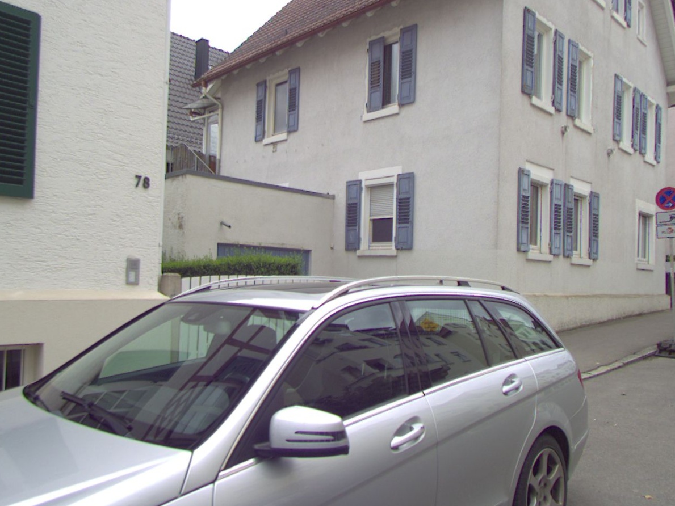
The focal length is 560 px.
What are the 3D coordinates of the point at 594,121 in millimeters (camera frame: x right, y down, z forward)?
(5863, -2913, 13576)

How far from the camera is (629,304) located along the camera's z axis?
14729 millimetres

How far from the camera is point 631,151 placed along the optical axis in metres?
15.3

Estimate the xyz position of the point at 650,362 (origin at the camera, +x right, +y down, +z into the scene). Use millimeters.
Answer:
(4847, 1648, 9252)

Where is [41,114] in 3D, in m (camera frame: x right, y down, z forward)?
(-2.60, -1.16, 4.73)

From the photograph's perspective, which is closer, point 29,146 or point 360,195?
point 29,146

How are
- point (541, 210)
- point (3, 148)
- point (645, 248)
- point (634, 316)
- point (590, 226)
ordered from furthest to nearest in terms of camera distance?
point (645, 248)
point (634, 316)
point (590, 226)
point (541, 210)
point (3, 148)

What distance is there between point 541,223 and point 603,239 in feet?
9.04

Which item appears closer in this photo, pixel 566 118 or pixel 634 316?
pixel 566 118

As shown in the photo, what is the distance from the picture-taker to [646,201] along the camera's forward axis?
16.2m

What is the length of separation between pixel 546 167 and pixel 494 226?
2.26m

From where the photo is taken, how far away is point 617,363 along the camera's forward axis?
8991mm

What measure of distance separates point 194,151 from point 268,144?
12.1 feet

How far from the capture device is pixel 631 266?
15225 millimetres

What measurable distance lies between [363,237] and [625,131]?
8016mm

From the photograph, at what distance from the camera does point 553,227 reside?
1202 cm

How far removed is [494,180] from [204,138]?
10.6 meters

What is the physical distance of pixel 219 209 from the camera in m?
10.9

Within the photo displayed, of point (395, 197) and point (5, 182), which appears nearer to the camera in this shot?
point (5, 182)

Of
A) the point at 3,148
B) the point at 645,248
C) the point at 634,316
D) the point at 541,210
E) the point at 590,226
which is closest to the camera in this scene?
the point at 3,148

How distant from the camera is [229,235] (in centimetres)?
1101

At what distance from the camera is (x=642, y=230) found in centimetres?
1603

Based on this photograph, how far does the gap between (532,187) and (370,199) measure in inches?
132
